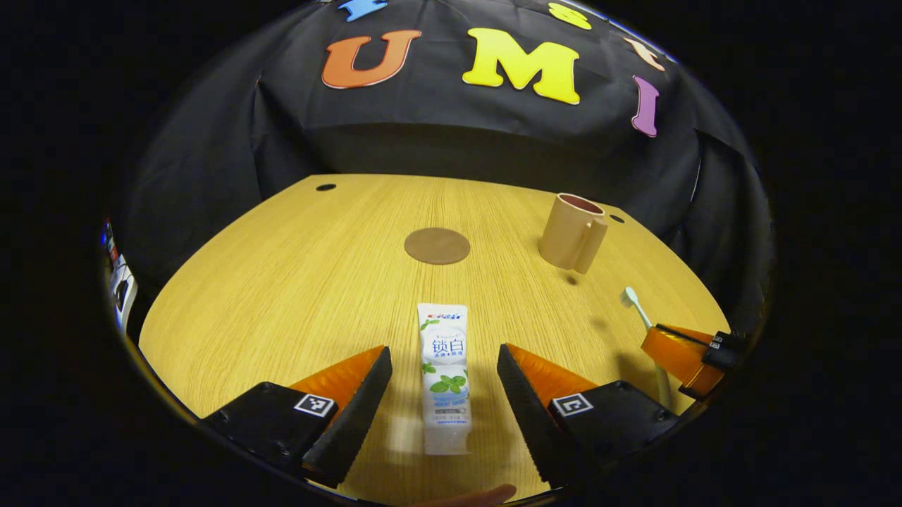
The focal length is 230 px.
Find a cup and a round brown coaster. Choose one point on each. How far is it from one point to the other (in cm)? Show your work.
Cup: at (572, 232), depth ~ 25.4 cm
Round brown coaster: at (437, 246), depth ~ 31.3 cm
Difference across the image ~ 17.4 cm
Depth difference = 31.3 - 25.4 = 5.9 cm
Total distance = sqrt(difference across the image**2 + depth difference**2) = sqrt(17.4**2 + 5.9**2) = 18.4 cm
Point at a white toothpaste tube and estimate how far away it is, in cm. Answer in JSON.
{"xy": [445, 377], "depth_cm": 14.7}
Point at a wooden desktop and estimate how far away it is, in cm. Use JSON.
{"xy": [296, 282], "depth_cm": 22.1}
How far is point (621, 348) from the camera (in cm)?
17.6
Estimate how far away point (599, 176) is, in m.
0.554
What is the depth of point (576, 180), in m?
0.575
